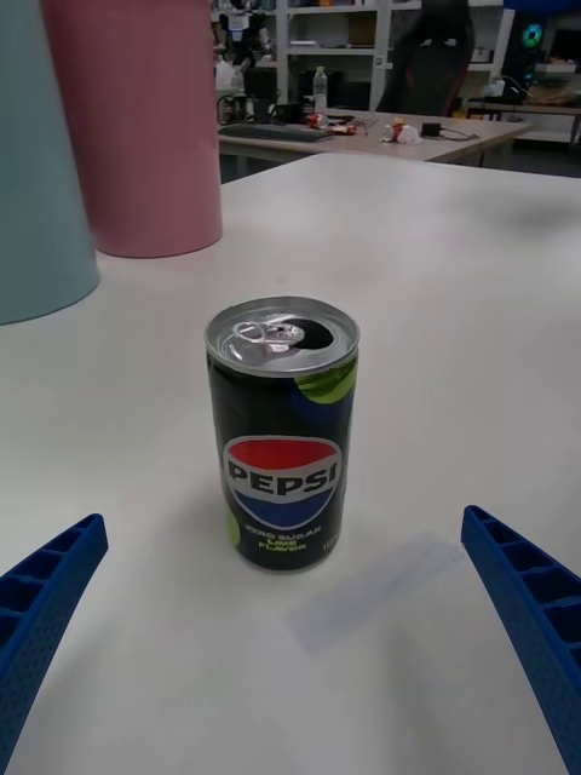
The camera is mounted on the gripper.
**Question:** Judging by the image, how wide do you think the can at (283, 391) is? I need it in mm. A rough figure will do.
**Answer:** approx. 48 millimetres

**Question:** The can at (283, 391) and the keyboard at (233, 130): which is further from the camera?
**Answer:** the keyboard

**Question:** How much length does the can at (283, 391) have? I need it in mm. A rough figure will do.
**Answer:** approx. 113 millimetres

